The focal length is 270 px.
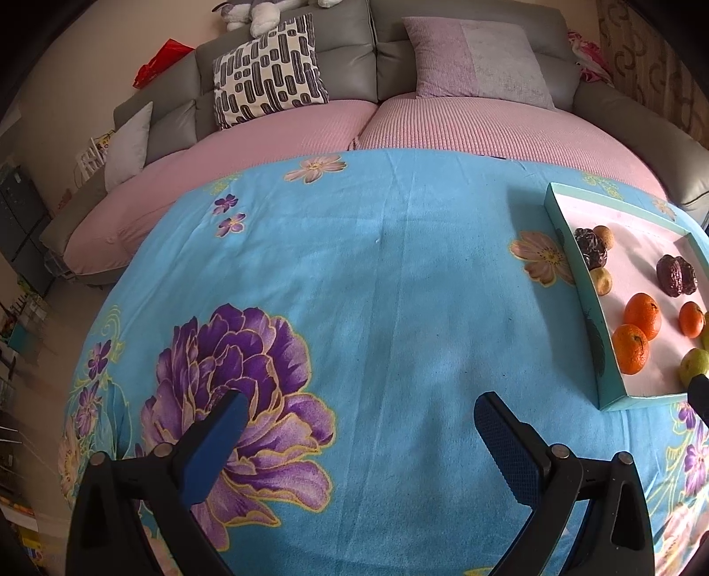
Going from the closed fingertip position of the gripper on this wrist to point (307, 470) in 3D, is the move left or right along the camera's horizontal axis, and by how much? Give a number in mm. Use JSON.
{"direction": "left", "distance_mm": 30}

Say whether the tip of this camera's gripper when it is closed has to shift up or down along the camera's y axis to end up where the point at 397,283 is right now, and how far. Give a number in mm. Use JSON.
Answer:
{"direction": "up", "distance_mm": 57}

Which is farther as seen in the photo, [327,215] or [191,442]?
[327,215]

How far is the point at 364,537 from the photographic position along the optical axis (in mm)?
110

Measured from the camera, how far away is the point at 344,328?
0.621ft

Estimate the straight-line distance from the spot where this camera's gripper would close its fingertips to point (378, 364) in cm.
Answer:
4.1

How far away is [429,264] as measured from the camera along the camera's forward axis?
0.695ft

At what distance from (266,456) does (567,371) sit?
7.99 inches

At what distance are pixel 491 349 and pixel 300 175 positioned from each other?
1.040ft

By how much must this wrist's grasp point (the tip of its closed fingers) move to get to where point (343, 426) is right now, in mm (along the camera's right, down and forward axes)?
(-9, 32, 20)

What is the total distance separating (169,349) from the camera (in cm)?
20.0

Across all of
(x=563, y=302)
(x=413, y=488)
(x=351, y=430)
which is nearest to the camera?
(x=413, y=488)

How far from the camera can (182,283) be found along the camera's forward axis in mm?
246

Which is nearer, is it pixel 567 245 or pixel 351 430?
pixel 351 430

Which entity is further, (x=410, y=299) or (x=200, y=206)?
(x=200, y=206)

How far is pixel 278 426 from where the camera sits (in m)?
0.155

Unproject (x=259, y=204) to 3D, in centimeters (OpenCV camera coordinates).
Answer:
(-12.5, -13.6, 30.7)

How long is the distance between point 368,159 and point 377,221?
14.0 centimetres

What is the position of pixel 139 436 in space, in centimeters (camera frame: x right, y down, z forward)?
(-18.7, 10.5, 15.7)

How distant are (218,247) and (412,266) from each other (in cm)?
21.3

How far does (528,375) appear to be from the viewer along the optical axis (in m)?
0.146

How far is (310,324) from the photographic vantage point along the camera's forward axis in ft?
0.640

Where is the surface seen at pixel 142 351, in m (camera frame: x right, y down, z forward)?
(-0.213, 0.038, 0.203)

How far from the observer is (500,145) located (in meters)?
0.343

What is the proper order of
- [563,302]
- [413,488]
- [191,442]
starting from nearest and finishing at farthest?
1. [191,442]
2. [413,488]
3. [563,302]

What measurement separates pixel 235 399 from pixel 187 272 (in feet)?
0.752

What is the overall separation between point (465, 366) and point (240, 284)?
198 millimetres
